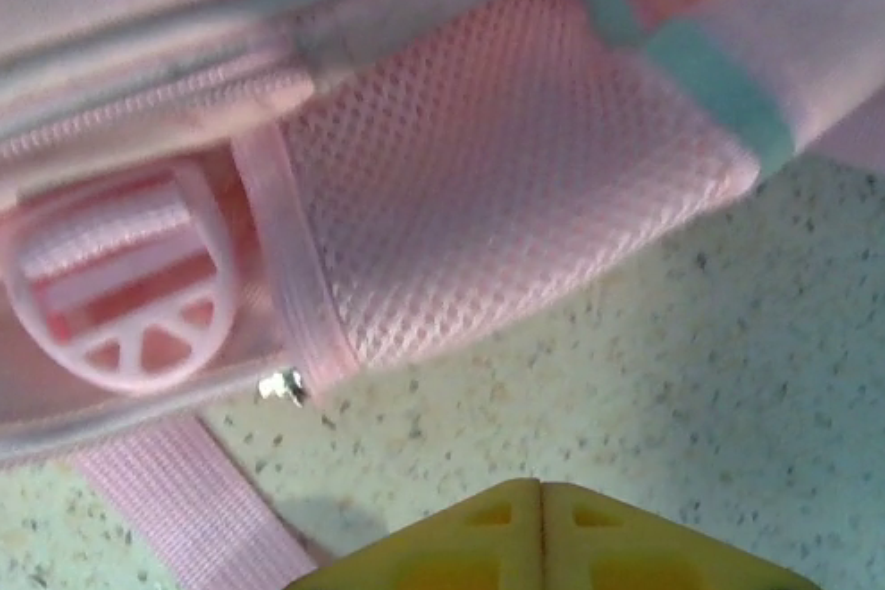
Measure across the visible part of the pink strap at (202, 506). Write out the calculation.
Actual size ≈ 2.5 cm
Edges: (153, 550), (241, 474)
Apparent size = √((241 - 153)² + (550 - 474)²) = 116 px
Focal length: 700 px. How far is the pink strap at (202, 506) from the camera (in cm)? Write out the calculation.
Distance = focal length × actual size / apparent size = 700 × 2.5 / 116 = 15.1 cm
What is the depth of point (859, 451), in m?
0.194
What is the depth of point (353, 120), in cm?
10.3
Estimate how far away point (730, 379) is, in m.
0.189
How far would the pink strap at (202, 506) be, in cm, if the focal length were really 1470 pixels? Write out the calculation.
Distance = focal length × actual size / apparent size = 1470 × 2.5 / 116 = 31.7 cm
